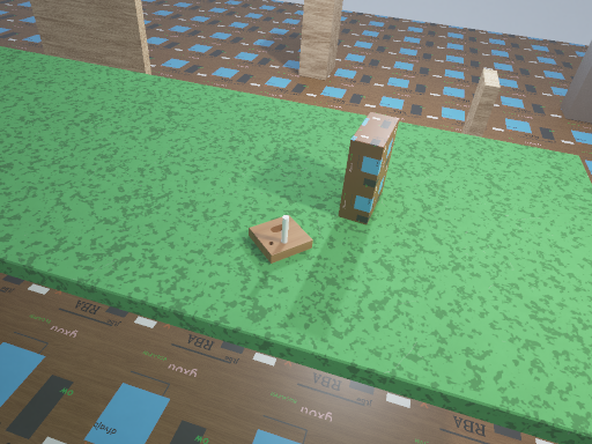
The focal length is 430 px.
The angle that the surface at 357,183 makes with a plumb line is 0 deg.
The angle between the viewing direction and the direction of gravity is 51 deg.
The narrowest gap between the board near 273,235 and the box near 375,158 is 7.5cm.
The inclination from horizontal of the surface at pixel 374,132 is 0 deg.
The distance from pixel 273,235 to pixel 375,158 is 17.1cm.
